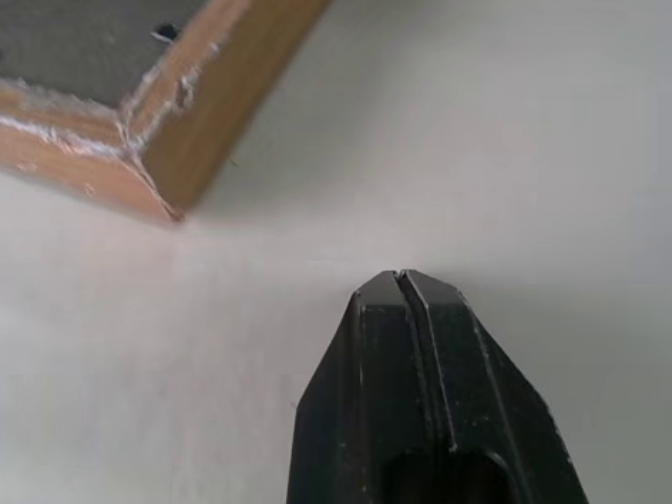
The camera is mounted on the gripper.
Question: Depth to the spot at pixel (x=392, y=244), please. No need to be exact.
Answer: About 11 centimetres.

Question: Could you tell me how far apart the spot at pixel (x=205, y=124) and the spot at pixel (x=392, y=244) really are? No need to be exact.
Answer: About 4 centimetres.

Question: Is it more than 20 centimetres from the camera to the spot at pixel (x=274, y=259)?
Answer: No.

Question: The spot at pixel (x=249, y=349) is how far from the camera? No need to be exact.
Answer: About 10 centimetres.

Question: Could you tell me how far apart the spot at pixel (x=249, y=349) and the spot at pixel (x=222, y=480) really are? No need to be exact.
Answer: About 2 centimetres.

